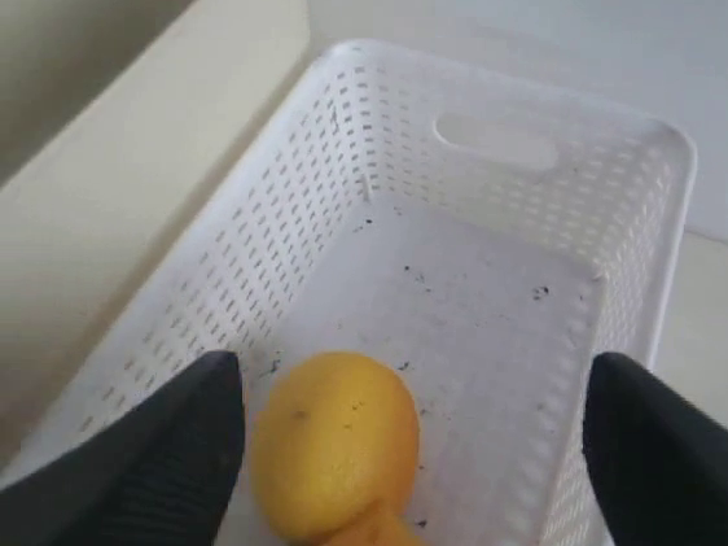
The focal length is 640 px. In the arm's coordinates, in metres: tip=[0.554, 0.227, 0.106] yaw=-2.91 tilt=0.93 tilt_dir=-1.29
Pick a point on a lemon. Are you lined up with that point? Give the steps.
Lemon: at (334, 442)
Spot straight below the gripper: (432, 513)
Error right in the picture ≈ -0.029 m
Error up in the picture ≈ 0.012 m
Picture right, in the arm's axes = (cos(yaw), sin(yaw)) = (cos(-2.91), sin(-2.91)) = (-0.973, -0.230)
Picture up, in the arm's axes = (-sin(yaw), cos(yaw)) = (0.230, -0.973)
Move = error right × picture right + error up × picture up = -0.029 × (-0.973, -0.230) + 0.012 × (0.230, -0.973) = (0.031, -0.005) m
Target = tip + move = (0.554, 0.227) + (0.031, -0.005) = (0.585, 0.222) m
Distance to move = √(0.031² + (-0.005)²) = 0.031 m
Lined up (within 0.02 m)? 0.031 ≥ 0.02, so no
